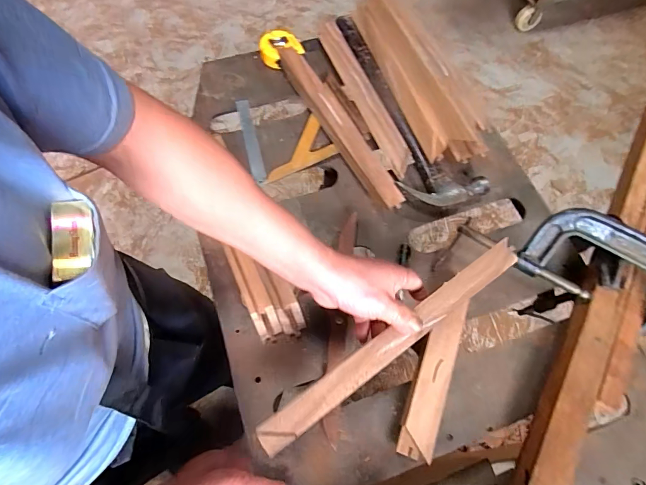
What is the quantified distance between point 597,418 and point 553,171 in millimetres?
1384

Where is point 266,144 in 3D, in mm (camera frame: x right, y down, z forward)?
(-90, -157, 607)

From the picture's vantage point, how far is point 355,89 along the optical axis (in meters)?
0.629

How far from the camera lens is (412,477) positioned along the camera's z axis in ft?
1.427

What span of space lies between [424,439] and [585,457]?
0.668ft

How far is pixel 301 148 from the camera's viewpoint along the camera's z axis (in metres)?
0.590

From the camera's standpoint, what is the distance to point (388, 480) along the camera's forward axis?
0.432 meters

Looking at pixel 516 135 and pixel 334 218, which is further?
pixel 516 135

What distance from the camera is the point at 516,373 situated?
0.475 meters

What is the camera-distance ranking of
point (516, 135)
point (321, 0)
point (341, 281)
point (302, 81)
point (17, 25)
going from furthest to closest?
1. point (321, 0)
2. point (516, 135)
3. point (302, 81)
4. point (341, 281)
5. point (17, 25)

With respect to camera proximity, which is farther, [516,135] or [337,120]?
[516,135]

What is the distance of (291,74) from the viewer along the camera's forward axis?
630 mm

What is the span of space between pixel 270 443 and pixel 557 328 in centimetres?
39.1

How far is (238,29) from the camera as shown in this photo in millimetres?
1894

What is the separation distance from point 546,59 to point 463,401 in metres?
1.940

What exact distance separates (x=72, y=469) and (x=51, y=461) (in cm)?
9.5

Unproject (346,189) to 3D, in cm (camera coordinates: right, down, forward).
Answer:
(3.5, -8.0, 56.9)

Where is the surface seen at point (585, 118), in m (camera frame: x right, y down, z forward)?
(1.173, -0.553, 1.690)

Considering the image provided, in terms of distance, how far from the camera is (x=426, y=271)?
0.526 metres

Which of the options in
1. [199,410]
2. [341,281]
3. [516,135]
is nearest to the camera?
[341,281]

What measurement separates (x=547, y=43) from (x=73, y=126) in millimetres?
2197

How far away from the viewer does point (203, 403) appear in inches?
46.67
